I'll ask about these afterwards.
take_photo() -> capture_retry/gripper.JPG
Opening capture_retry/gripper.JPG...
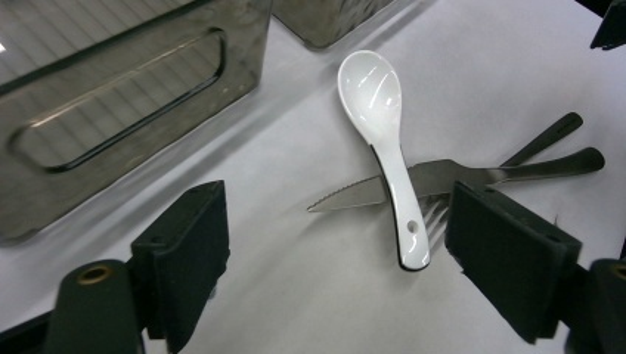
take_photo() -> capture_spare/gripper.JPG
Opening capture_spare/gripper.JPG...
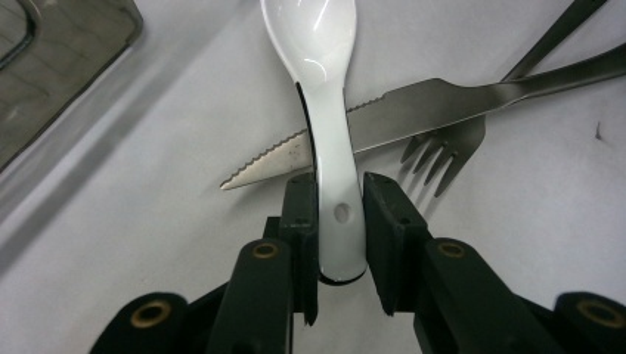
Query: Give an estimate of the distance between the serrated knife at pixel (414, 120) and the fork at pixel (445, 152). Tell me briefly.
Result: roughly 2.4 cm
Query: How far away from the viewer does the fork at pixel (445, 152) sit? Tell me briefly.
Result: Maybe 13.5 cm.
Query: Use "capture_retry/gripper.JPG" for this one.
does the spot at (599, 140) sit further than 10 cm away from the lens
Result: Yes.
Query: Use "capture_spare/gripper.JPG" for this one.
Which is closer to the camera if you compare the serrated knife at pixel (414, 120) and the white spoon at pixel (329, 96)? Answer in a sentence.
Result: The nearer one is the white spoon.
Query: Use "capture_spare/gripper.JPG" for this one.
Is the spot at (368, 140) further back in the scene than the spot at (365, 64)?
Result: No.
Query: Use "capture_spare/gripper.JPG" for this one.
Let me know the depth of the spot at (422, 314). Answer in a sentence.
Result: Its depth is about 6.6 cm.
